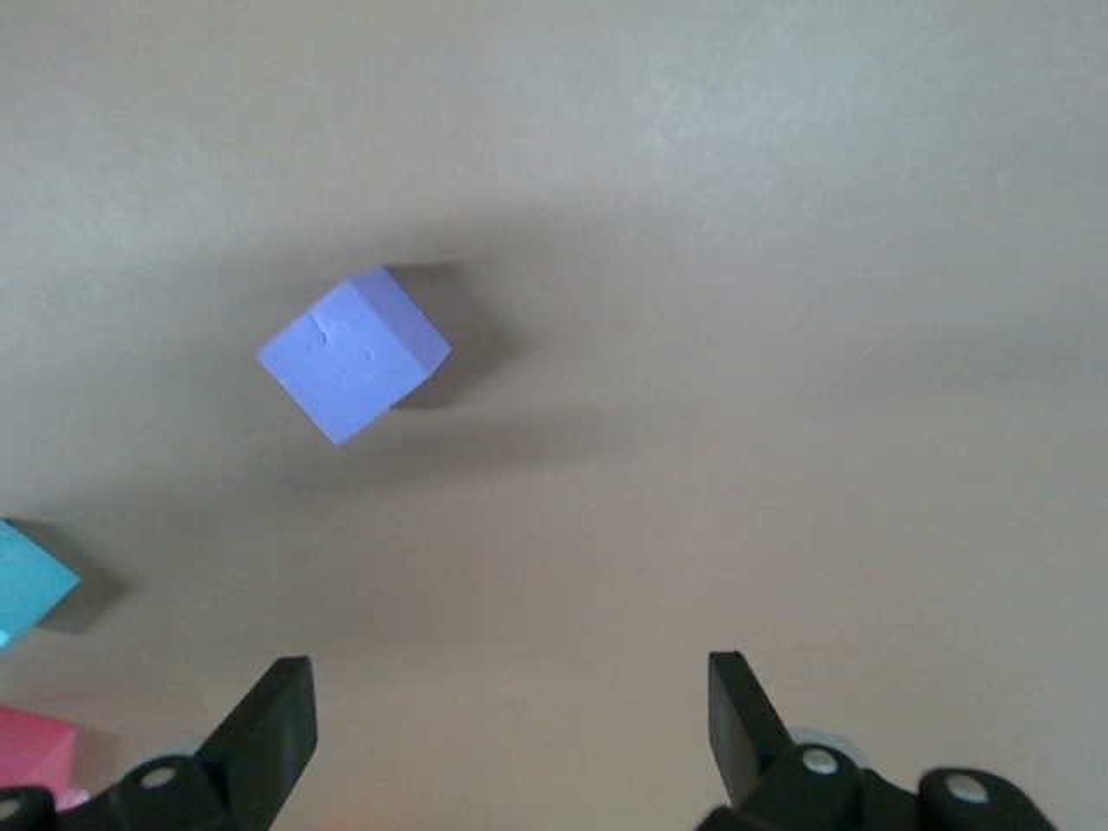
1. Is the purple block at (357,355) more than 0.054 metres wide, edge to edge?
yes
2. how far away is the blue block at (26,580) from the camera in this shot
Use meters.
around 0.408 metres
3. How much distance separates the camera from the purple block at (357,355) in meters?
around 0.316 metres
